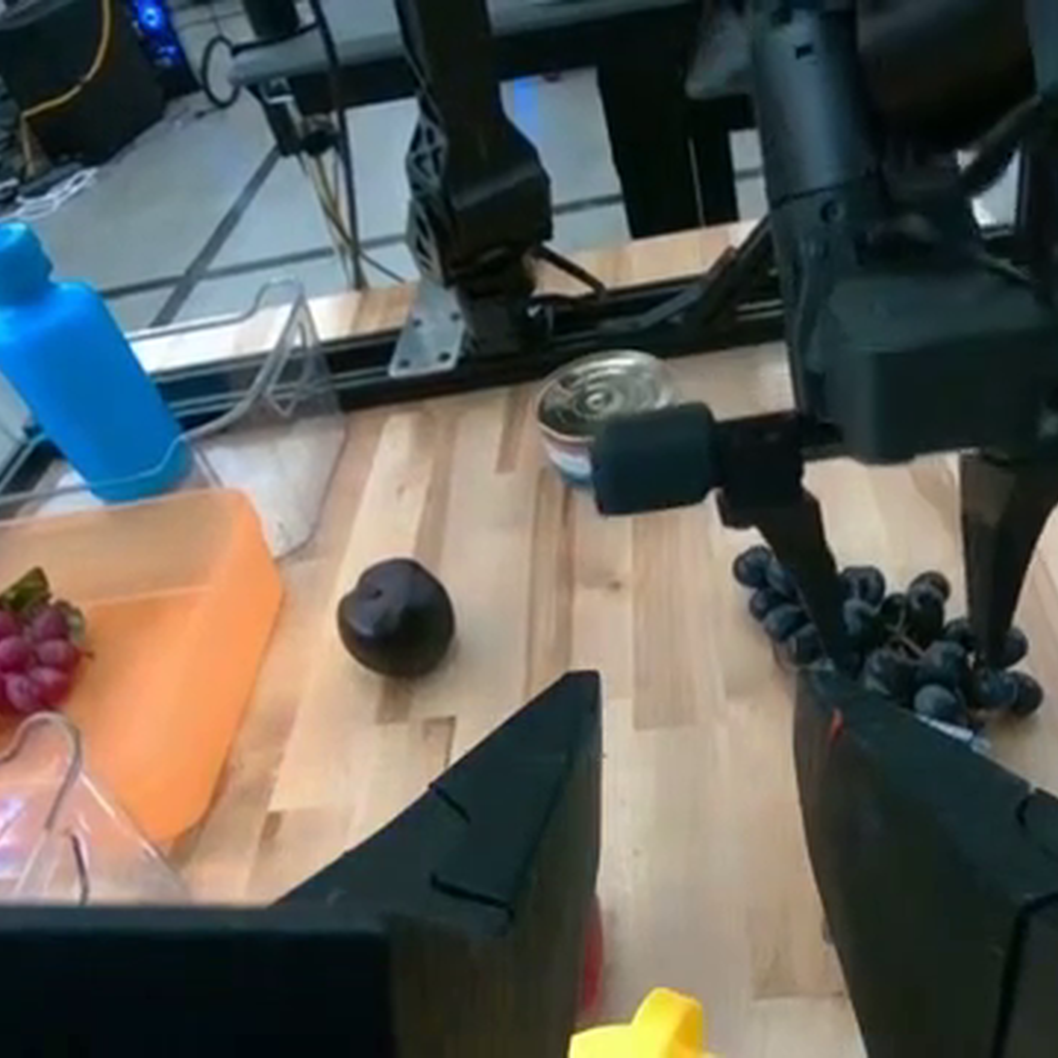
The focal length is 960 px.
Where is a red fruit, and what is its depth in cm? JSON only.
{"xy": [10, 650], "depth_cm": 50.7}
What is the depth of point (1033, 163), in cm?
24.0
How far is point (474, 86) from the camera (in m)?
0.531
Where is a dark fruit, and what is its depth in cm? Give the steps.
Position in the image: (395, 621)
Edges: (359, 582), (440, 663)
Size in pixels = sqrt((440 - 359)^2 + (663 - 582)^2) = 115 px
Real size ≈ 5.7 cm
Depth = focal length * real size / size in pixels = 960 * 5.7 / 115 = 47.6 cm
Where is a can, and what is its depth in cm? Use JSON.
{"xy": [603, 386], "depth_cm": 57.2}
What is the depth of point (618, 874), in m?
0.390
